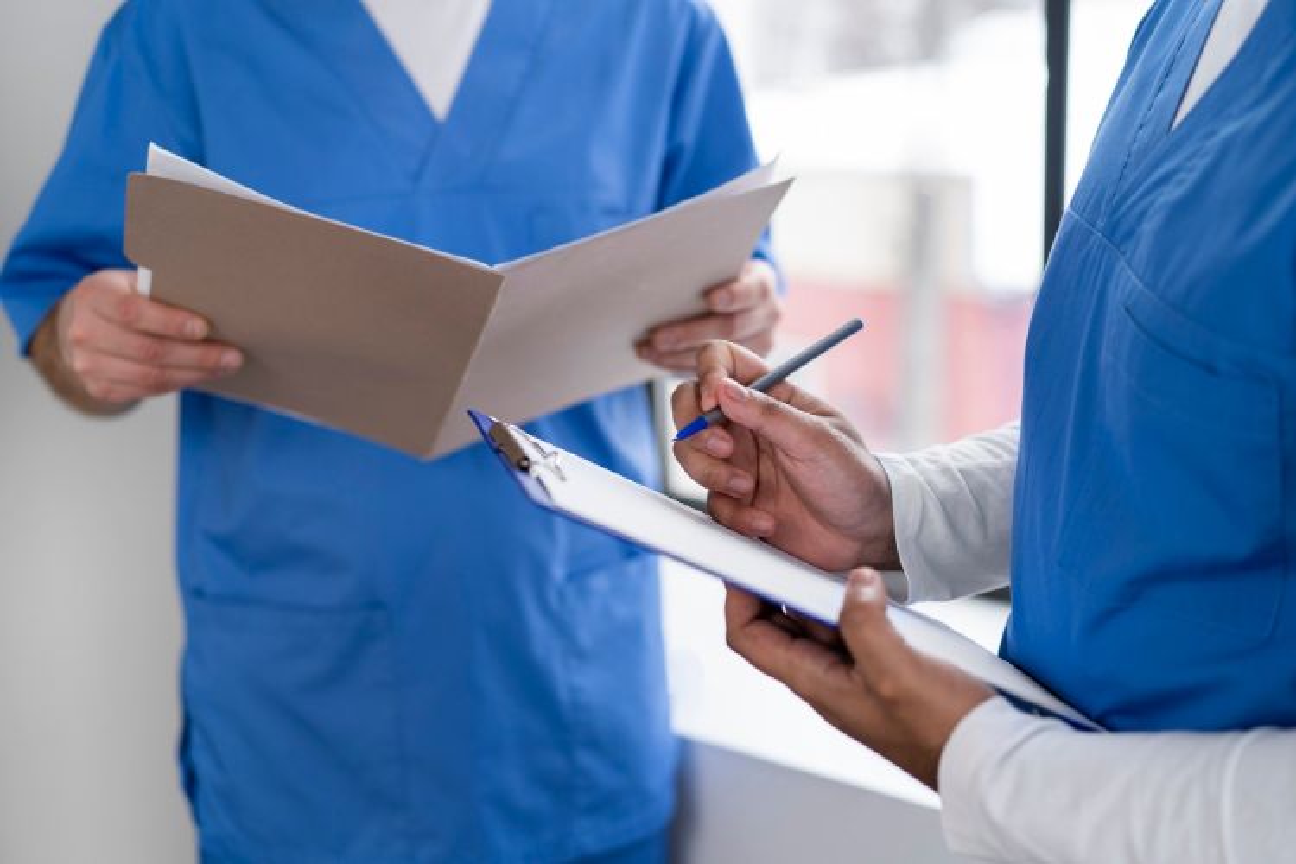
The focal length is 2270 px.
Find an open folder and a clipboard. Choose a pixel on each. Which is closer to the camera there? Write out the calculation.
Open folder: at (422, 303), depth ≈ 131.7 cm
Clipboard: at (733, 557), depth ≈ 109.1 cm
Comparison: 109.1 < 131.7
Closer to the camera: clipboard
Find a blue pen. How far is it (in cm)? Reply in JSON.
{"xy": [780, 374], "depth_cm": 128.7}
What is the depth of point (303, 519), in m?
1.550
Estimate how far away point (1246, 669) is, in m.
1.036
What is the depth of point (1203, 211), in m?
1.027
